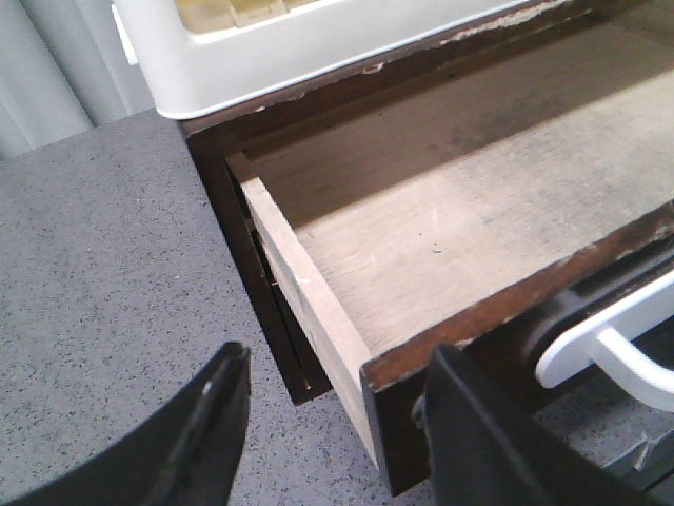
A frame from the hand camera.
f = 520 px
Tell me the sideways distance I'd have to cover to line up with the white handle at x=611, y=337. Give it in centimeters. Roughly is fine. right: 9 cm
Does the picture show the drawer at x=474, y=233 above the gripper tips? yes
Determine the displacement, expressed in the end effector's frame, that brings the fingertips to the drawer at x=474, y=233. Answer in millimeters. right: 74 mm; down: 24 mm; forward: 156 mm
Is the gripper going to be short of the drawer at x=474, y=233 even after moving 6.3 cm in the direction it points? yes
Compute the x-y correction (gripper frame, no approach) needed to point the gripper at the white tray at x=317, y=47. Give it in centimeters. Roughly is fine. left: 1 cm; up: 7 cm
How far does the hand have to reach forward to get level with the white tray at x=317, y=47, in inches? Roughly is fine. 5 in
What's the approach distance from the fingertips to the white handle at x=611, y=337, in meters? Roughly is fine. 0.04 m
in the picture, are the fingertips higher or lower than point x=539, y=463 higher
